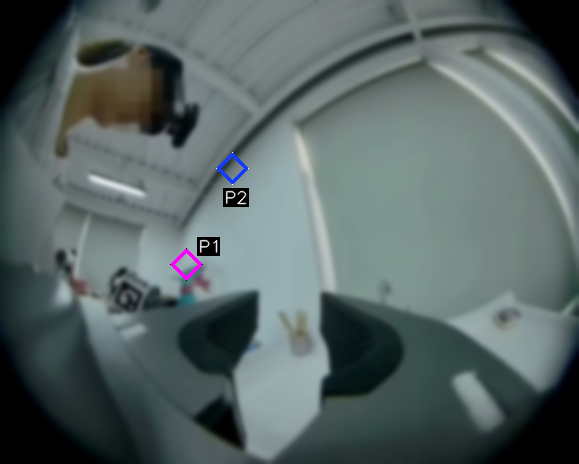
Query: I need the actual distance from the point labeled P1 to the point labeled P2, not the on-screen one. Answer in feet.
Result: 6.7
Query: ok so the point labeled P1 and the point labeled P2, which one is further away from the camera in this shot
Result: point labeled P1
